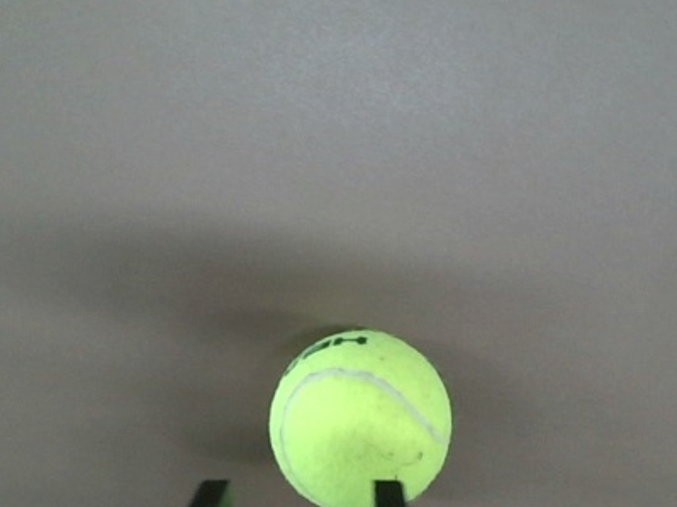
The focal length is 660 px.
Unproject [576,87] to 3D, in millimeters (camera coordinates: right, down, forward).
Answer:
(91, -63, 252)

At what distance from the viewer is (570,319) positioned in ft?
0.875

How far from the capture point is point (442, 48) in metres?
0.248

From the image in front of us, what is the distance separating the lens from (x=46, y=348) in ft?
0.854

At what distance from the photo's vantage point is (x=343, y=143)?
25.2cm

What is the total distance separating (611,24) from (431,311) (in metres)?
0.129

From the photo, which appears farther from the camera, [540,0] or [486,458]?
[486,458]

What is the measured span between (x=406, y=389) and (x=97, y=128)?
14.9cm

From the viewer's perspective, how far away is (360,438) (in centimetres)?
21.8

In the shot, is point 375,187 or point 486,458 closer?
point 375,187

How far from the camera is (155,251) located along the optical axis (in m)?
0.256

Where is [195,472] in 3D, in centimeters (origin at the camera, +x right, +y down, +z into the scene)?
(-5.9, 9.1, 27.1)

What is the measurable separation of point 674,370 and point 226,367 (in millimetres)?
186

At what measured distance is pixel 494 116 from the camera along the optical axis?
252 mm

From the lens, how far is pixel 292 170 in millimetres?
253

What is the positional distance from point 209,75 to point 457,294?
127mm

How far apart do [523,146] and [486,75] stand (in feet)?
0.101

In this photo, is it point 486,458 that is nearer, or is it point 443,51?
point 443,51

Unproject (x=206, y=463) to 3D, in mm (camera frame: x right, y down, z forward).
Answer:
(-55, 88, 271)

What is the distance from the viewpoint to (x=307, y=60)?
0.246m

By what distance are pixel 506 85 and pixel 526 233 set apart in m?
0.058
